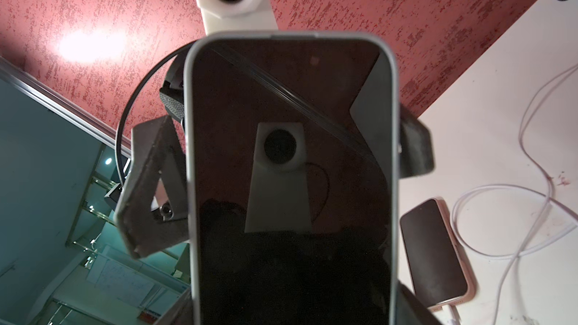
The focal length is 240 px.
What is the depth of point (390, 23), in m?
0.54
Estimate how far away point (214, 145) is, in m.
0.08
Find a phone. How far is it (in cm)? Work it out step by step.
Location: (438, 265)
Endpoints: (420, 204), (449, 304)
Size in pixels = sqrt((449 - 420)^2 + (304 - 204)^2) = 104 px
Actual size: about 14.3 cm
Depth = focal length * actual size / size in pixels = 240 * 14.3 / 104 = 33.0 cm
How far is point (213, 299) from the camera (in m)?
0.08
